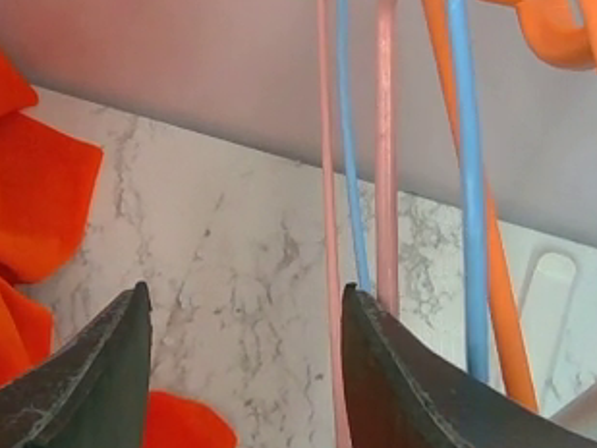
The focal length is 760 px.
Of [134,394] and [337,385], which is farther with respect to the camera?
[337,385]

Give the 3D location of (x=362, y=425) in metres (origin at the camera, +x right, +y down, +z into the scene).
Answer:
(0.010, 0.032, 0.120)

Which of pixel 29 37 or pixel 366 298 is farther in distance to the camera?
pixel 29 37

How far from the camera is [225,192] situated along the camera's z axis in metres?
0.642

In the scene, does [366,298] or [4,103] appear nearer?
[366,298]

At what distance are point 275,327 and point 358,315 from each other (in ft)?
1.519

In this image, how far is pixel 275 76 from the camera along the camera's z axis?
58.2 cm

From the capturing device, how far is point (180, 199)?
636 mm

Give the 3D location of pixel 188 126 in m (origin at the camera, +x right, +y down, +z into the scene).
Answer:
(-0.100, -0.088, 0.676)

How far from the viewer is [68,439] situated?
0.081 m

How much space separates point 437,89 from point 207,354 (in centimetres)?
25.9

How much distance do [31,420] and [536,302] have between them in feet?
1.831

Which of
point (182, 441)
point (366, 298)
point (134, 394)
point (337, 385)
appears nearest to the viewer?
point (134, 394)

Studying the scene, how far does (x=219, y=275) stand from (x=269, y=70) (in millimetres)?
166

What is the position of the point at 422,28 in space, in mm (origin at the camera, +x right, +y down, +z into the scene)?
(80, -128, 493)

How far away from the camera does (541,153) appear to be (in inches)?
22.30

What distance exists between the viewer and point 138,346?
0.411 ft

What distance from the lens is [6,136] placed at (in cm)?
63.8

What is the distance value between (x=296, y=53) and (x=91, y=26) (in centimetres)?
17.4

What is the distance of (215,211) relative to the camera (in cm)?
63.3

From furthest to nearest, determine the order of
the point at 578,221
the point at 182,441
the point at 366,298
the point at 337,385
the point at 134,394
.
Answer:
the point at 578,221 → the point at 337,385 → the point at 182,441 → the point at 366,298 → the point at 134,394

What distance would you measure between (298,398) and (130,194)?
222 mm

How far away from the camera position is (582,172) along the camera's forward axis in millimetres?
570
